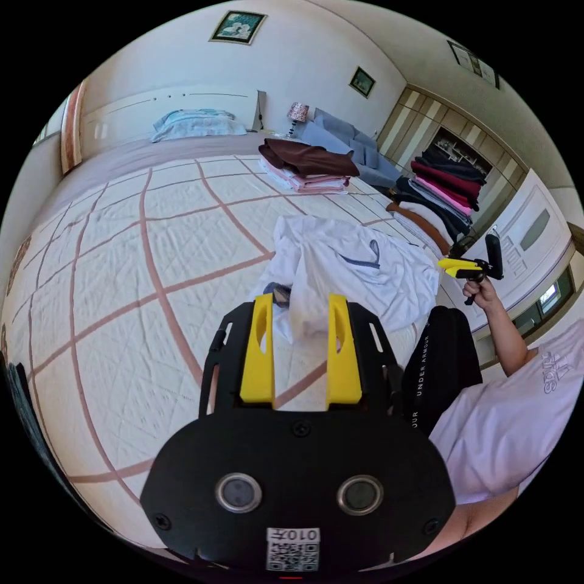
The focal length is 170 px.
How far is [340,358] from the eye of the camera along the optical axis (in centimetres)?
7.6

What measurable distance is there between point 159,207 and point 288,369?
0.42 metres

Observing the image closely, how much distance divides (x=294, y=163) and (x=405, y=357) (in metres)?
0.54

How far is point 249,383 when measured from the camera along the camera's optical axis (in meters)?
0.07

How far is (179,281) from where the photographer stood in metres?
0.21

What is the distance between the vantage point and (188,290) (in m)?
0.21

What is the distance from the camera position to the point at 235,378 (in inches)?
2.64

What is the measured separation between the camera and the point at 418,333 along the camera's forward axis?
327mm

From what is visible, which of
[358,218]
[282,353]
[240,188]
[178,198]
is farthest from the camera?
[358,218]

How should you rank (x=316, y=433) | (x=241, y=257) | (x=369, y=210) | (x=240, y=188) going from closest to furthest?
1. (x=316, y=433)
2. (x=241, y=257)
3. (x=240, y=188)
4. (x=369, y=210)

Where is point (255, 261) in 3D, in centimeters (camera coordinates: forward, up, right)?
(26.8, 6.0, -6.3)

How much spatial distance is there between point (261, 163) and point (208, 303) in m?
0.62

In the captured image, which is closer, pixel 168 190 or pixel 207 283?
pixel 207 283

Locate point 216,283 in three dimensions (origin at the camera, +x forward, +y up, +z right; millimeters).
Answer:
(227, 22, -110)

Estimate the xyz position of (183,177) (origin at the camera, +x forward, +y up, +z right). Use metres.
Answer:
(0.375, 0.367, -0.337)

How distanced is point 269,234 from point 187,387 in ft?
0.93

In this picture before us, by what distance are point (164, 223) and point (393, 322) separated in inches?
19.13

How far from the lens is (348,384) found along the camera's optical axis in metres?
0.07

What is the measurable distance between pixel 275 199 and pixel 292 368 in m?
0.41

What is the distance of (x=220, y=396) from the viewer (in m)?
0.06

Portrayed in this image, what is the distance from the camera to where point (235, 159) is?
54.8 centimetres

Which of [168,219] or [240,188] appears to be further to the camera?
[240,188]

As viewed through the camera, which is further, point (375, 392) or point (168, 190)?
point (168, 190)
